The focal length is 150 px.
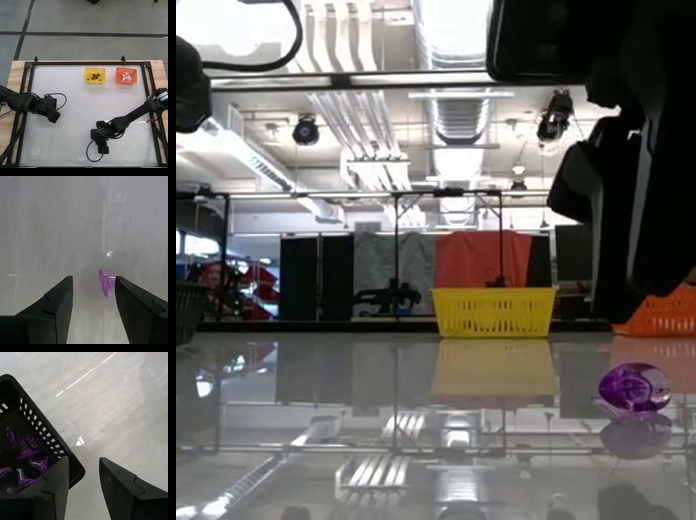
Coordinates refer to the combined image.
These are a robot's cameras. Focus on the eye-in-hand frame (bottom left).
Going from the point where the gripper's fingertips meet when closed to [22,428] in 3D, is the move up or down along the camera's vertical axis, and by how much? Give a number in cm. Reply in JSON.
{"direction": "up", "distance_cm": 2.9}

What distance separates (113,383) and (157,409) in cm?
7.6

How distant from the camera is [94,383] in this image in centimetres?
20.2

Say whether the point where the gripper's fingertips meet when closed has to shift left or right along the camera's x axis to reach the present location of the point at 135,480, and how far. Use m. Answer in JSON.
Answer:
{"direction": "right", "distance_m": 0.024}

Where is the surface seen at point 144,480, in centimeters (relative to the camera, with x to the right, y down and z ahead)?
(8.5, 6.2, 22.0)

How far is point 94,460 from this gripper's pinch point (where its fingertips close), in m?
0.092

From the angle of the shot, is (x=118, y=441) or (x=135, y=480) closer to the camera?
(x=135, y=480)

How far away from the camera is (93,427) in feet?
0.658

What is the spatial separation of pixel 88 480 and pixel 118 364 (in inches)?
6.42

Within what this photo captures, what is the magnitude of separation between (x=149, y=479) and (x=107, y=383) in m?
0.146

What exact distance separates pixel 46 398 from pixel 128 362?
126 mm

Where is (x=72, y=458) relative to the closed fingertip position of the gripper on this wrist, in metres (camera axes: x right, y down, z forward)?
(-0.011, 0.000, 0.028)

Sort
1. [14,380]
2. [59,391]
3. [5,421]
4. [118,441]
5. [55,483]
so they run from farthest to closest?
[118,441] > [59,391] > [5,421] > [14,380] > [55,483]

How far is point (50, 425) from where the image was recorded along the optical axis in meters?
0.133

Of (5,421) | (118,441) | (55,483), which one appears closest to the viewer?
(55,483)

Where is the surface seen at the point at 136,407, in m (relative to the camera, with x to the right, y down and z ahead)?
(0.073, -0.040, 0.219)

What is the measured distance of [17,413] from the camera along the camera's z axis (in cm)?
17.2

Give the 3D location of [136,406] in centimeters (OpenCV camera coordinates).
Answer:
(7.3, -4.1, 21.9)

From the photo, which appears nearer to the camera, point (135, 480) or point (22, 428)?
point (135, 480)

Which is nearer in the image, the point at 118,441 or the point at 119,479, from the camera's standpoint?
the point at 119,479

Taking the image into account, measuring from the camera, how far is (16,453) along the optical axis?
0.170 m

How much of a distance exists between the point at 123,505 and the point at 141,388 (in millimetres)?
192

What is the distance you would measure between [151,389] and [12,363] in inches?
7.53

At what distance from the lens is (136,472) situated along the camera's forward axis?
217mm

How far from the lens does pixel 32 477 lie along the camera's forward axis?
0.173m

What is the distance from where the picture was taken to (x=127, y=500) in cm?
6.6

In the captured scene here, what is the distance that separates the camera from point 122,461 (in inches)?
8.30
